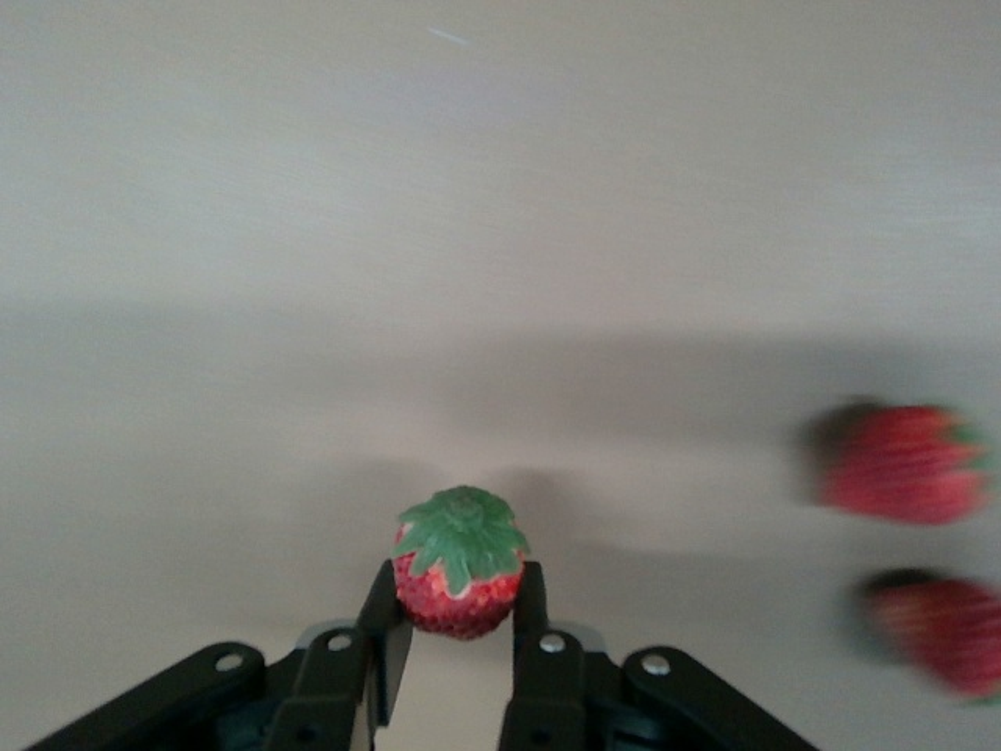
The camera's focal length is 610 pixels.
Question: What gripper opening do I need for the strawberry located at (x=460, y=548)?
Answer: About 2.9 centimetres.

